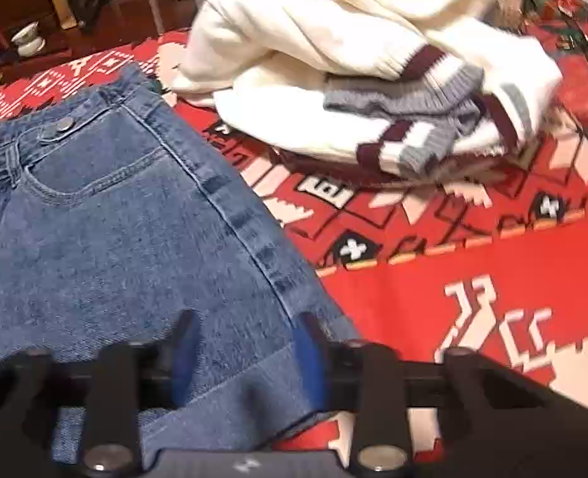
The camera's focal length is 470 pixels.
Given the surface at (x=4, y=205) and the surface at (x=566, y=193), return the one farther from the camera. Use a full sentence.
When the surface at (x=4, y=205) and the surface at (x=566, y=193) are compared by camera distance, the farther is the surface at (x=4, y=205).
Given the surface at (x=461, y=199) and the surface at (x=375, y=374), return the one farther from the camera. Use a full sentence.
When the surface at (x=461, y=199) and the surface at (x=375, y=374) are compared by camera distance, the farther is the surface at (x=461, y=199).
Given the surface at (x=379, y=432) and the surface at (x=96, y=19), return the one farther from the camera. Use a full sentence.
When the surface at (x=379, y=432) and the surface at (x=96, y=19) are compared by camera distance, the farther is the surface at (x=96, y=19).
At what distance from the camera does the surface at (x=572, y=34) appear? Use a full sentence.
The camera sees the surface at (x=572, y=34) at a depth of 81.6 cm.
